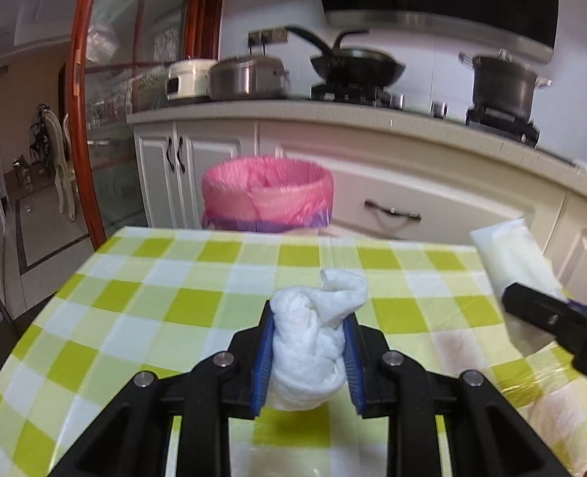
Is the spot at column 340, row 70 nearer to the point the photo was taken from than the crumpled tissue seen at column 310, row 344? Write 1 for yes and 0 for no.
0
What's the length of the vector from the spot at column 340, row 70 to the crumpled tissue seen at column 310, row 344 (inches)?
29.8 inches
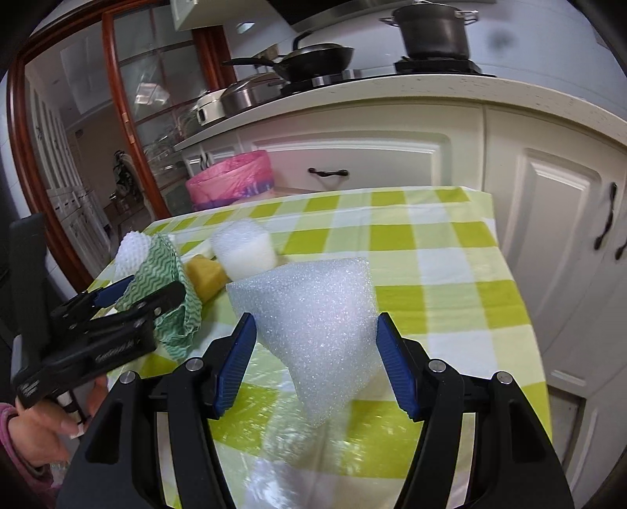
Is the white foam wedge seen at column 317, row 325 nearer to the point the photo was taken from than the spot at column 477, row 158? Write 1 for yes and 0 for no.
1
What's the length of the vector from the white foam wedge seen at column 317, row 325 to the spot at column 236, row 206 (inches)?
18.0 inches
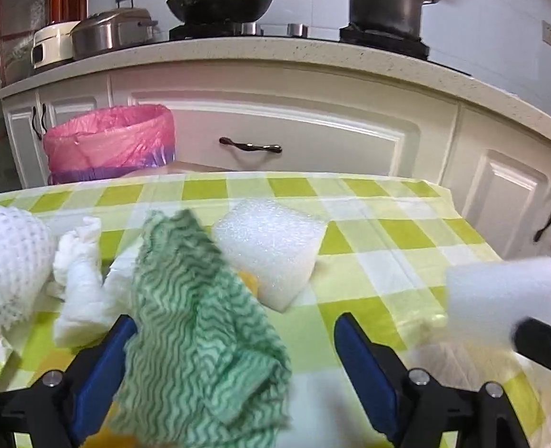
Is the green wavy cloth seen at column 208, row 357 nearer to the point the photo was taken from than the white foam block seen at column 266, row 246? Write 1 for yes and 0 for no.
1
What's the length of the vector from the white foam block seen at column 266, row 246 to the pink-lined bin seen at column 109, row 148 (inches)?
12.7 inches
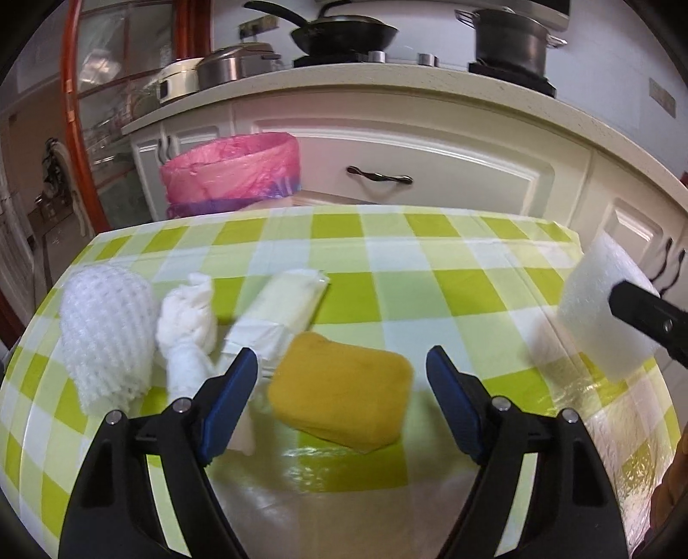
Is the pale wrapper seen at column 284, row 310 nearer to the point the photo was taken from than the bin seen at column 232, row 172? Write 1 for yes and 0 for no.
1
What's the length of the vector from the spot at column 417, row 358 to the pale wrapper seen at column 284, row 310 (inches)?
3.6 inches
